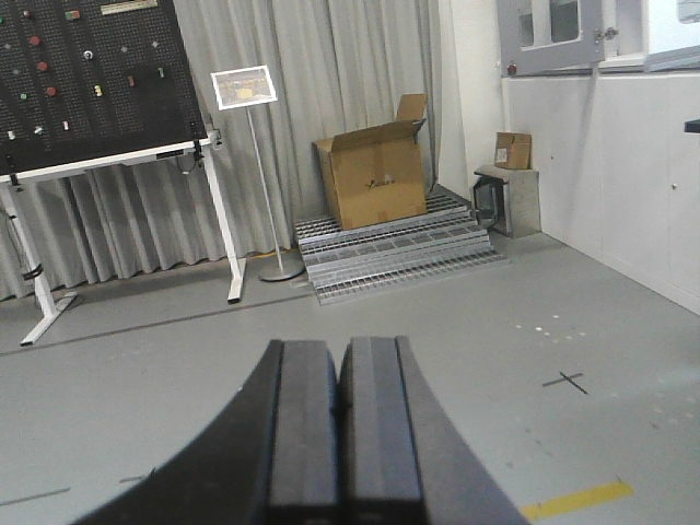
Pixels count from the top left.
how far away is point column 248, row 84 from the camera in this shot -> The depth of point column 248, row 84 is 2748 mm.
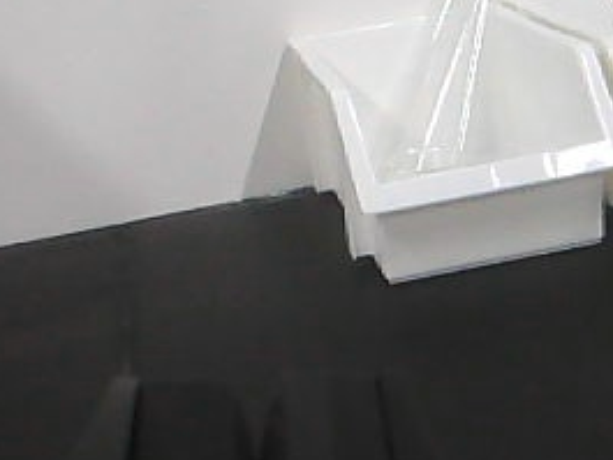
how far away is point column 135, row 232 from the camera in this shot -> The depth of point column 135, row 232 is 810 mm.
